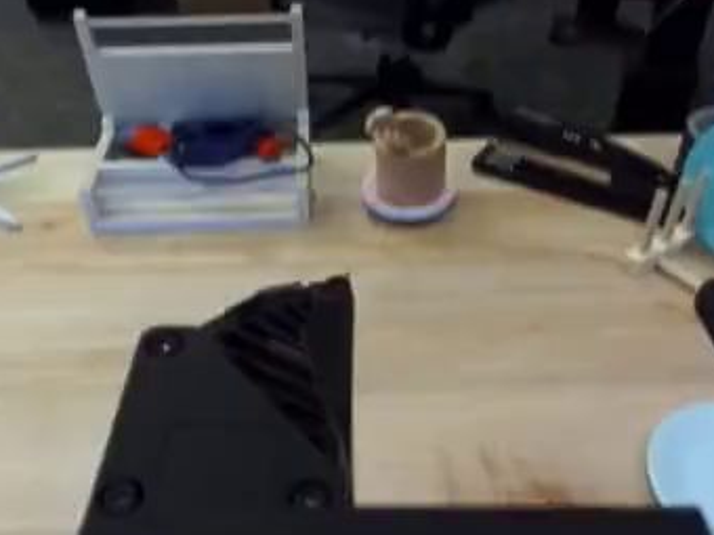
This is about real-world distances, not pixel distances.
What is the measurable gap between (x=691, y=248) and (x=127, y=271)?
1.460 feet

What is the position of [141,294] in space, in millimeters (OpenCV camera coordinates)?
(-162, 20, 577)

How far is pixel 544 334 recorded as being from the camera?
540mm

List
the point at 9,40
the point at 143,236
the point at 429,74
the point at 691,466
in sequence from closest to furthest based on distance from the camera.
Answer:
the point at 691,466 < the point at 143,236 < the point at 429,74 < the point at 9,40

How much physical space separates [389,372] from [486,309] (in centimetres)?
9.4

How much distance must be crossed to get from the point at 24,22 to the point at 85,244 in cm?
297.9

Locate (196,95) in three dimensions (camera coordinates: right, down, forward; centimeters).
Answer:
(-14.0, -15.0, 66.0)

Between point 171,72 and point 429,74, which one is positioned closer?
point 171,72

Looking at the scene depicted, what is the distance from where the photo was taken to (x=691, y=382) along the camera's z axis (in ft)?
1.658

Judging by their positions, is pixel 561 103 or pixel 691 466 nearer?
pixel 691 466

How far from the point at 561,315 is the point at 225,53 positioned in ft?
1.119

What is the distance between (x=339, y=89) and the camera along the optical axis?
2.489 metres

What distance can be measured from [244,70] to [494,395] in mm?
341

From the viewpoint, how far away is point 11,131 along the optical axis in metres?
2.482

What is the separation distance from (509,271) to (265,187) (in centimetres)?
21.3

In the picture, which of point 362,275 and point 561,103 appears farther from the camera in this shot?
point 561,103

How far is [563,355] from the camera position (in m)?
0.525

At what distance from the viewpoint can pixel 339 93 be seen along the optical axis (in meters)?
2.496

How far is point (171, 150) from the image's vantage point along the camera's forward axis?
2.130 feet

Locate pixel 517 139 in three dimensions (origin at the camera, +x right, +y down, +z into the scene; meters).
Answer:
(0.140, -0.112, 0.662)

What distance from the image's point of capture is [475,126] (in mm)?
2352

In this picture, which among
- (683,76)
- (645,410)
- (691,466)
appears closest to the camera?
(691,466)

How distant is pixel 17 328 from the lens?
21.71 inches
